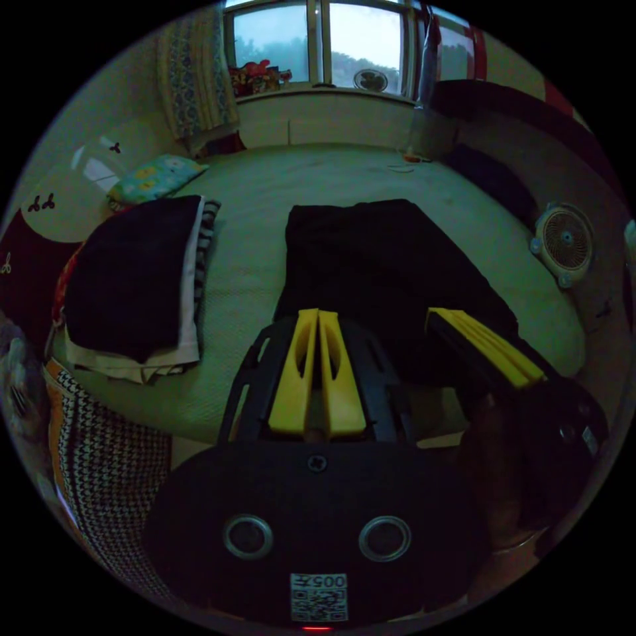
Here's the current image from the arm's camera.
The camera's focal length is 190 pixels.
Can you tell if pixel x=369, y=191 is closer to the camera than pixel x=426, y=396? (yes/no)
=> No
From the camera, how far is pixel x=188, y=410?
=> Estimated at 11.2 in.
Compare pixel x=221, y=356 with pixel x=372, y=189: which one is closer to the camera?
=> pixel x=221, y=356
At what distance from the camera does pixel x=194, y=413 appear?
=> Pixel x=194, y=413 sits about 11.1 in away.
